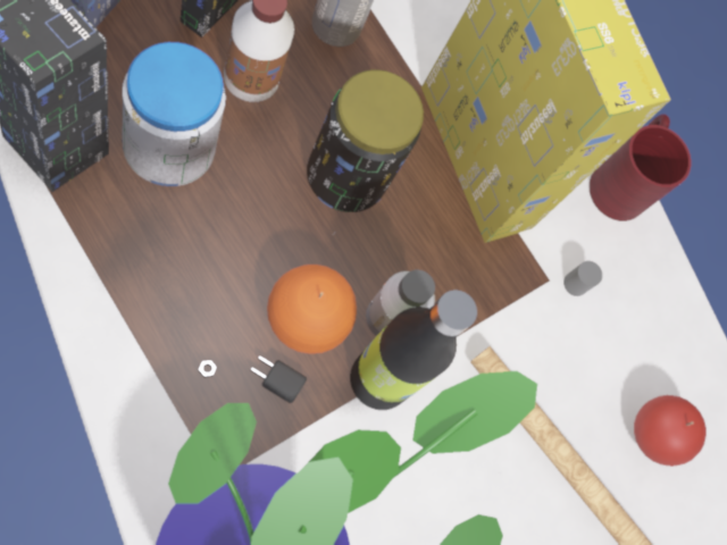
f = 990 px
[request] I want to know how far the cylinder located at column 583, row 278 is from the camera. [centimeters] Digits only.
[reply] 97.5
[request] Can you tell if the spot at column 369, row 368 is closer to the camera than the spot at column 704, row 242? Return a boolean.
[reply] true
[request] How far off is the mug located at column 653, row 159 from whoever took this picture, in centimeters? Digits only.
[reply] 103.2
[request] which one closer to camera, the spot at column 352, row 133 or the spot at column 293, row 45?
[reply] spot at column 352, row 133
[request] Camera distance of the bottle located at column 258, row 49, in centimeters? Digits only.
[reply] 90.3
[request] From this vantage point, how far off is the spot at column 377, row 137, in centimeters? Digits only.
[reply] 84.5
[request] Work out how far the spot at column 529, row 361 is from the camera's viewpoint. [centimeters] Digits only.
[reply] 97.3
